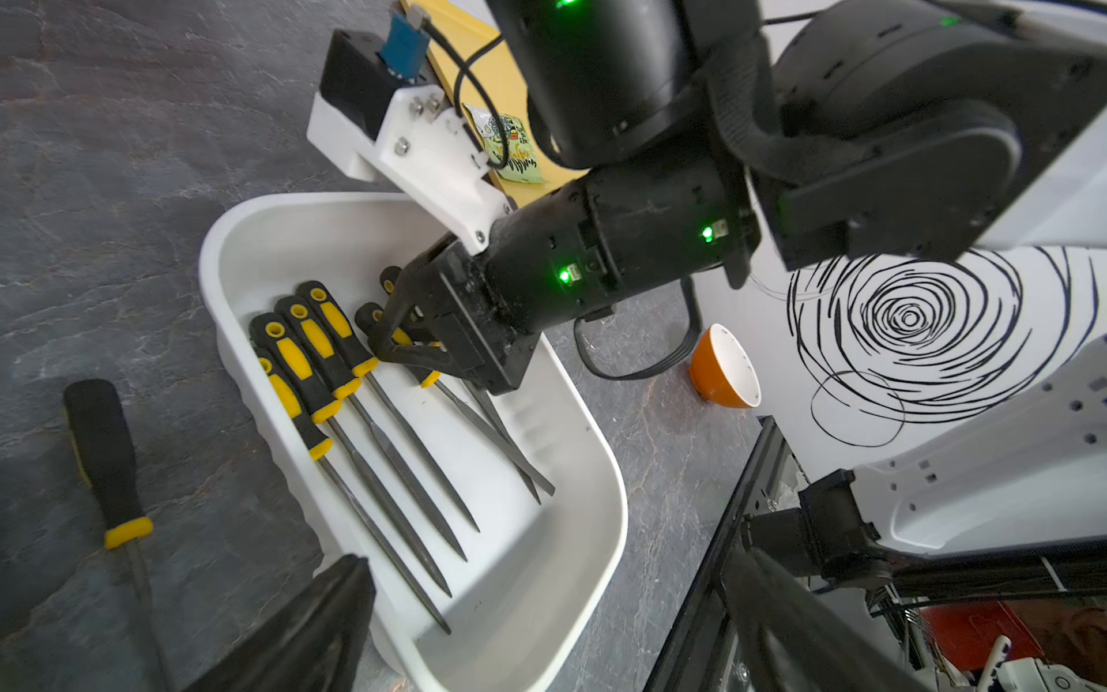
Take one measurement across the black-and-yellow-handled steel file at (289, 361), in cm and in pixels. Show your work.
Actual span: about 6.3 cm
Opposite edges: (257, 315), (329, 418)
Span in the image = sqrt((329 - 257)^2 + (418 - 315)^2) = 126 px
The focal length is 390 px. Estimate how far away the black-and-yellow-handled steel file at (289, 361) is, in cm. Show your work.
Distance = focal length * actual span / span in the image = 390 * 6.3 / 126 = 19.5 cm
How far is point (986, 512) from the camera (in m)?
0.293
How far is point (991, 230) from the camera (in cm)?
11.7
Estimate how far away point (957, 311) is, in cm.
53.7
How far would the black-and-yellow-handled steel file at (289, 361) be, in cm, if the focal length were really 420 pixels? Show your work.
Distance = focal length * actual span / span in the image = 420 * 6.3 / 126 = 21.0 cm
